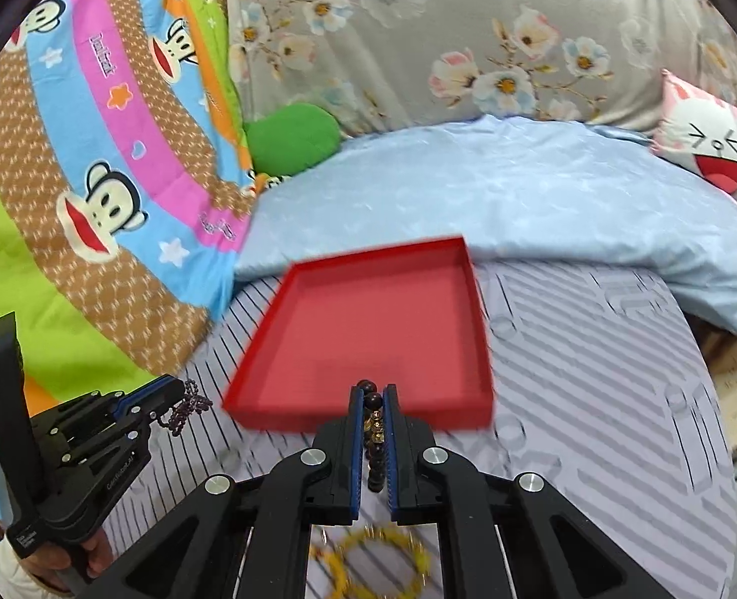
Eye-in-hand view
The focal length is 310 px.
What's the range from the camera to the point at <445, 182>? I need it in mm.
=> Approximately 560 mm.
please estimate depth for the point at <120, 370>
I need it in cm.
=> Somewhere near 36.1 cm.
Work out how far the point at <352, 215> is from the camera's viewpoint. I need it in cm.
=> The camera is 54.4 cm from the point at <352, 215>.
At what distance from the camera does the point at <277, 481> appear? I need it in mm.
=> I'd say 60 mm.
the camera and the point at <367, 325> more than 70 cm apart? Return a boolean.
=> false
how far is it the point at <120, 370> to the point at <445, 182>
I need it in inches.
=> Estimated: 26.1 in.
